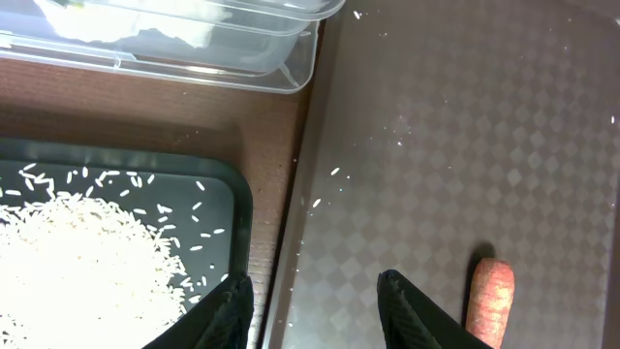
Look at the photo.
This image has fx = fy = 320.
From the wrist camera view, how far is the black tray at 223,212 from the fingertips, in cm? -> ~11.8 centimetres
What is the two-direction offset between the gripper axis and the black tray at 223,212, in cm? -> left 5.6 centimetres, down 3.7 centimetres
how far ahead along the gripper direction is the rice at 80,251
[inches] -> ~2.8 inches
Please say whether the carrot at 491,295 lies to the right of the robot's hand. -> yes
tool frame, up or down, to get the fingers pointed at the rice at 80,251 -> down
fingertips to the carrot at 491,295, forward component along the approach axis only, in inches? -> ~3.4 inches
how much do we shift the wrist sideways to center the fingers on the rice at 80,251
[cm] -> left 13.3 centimetres
